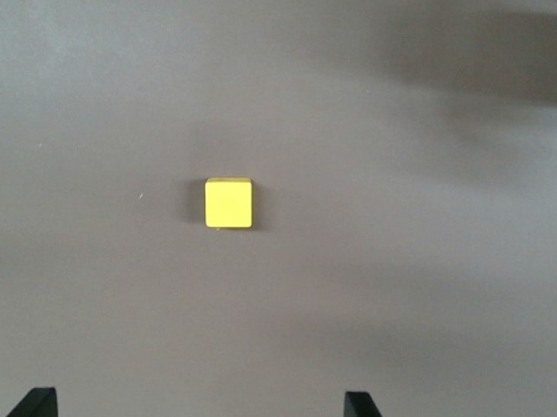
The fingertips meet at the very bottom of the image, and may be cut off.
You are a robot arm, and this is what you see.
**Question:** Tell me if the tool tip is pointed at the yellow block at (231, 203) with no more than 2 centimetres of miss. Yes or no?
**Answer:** no

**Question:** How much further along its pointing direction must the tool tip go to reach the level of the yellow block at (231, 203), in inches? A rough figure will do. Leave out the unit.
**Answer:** 14

